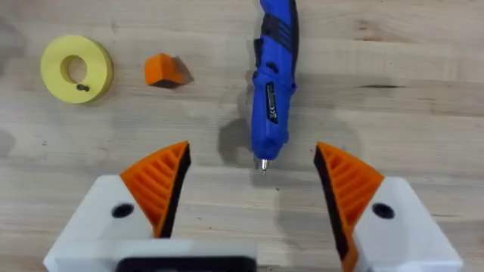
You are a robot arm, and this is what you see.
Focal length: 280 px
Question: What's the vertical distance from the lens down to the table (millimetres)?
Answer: 378

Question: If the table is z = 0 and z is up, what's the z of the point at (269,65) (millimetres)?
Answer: 38

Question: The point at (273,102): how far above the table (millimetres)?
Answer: 44

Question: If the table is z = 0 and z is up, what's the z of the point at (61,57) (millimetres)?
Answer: 16

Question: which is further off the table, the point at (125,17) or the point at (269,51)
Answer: point at (269,51)

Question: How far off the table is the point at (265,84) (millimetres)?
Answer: 41

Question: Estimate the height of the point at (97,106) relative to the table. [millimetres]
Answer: 0

